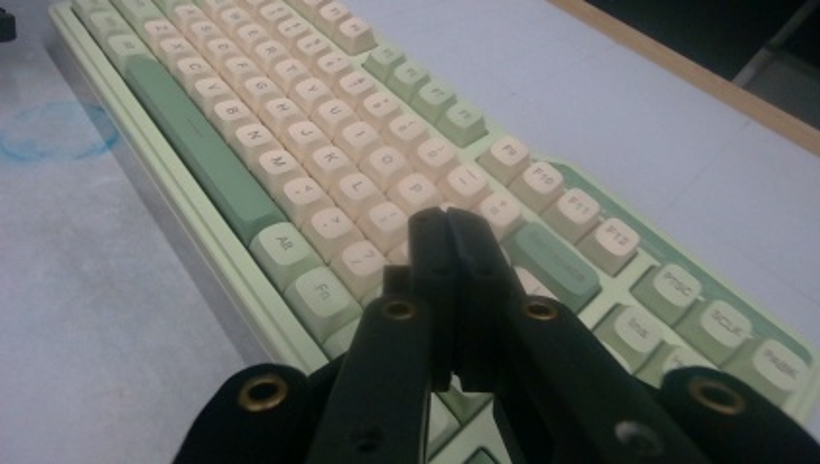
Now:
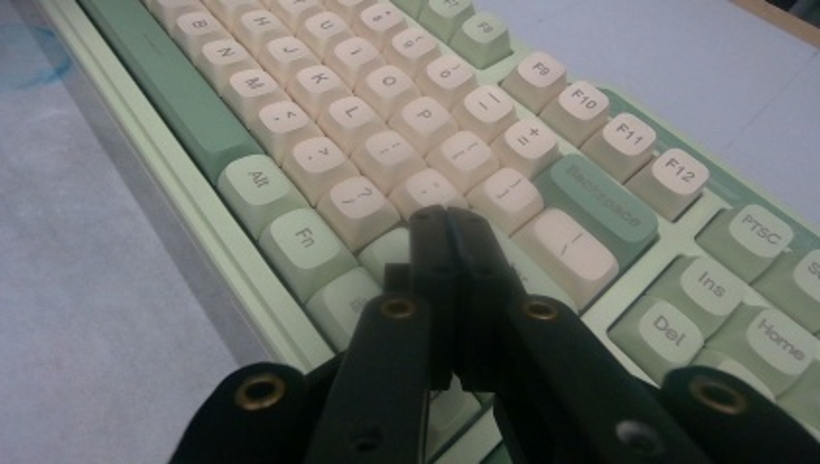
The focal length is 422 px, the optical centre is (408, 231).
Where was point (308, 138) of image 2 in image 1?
[323, 208]
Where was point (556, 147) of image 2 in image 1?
[520, 216]
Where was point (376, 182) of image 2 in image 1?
[377, 245]
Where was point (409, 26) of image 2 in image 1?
[403, 112]
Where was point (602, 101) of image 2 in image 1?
[557, 178]
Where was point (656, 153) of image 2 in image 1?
[602, 219]
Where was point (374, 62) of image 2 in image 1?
[375, 143]
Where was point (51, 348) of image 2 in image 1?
[114, 380]
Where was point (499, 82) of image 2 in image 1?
[476, 158]
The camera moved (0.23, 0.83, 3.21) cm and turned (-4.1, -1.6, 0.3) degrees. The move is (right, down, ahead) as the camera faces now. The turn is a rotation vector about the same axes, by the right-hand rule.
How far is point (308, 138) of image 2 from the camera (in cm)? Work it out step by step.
In image 1: (323, 208)
Lens distortion: small
With the camera's turn undone = (323, 208) rotated by (4.1, 1.6, -0.3) degrees = (334, 178)
Shift in y = 178 - 138 = 40 px
Pixels from centre = 178 - 231 = -53 px
Depth = (focal length * move down - pixels from centre * move ahead) / shift = (422 * 0.83 - (-53) * 3.21) / 40 = (350.26 - (-170.13)) / 40 = 520.39 / 40 = 13.0 cm
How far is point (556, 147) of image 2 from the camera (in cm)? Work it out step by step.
In image 1: (520, 216)
Lens distortion: small
With the camera's turn undone = (520, 216) rotated by (4.1, 1.6, -0.3) degrees = (533, 185)
Shift in y = 185 - 147 = 38 px
Pixels from centre = 185 - 231 = -46 px
Depth = (focal length * move down - pixels from centre * move ahead) / shift = (422 * 0.83 - (-46) * 3.21) / 38 = (350.26 - (-147.66)) / 38 = 497.92 / 38 = 13.1 cm
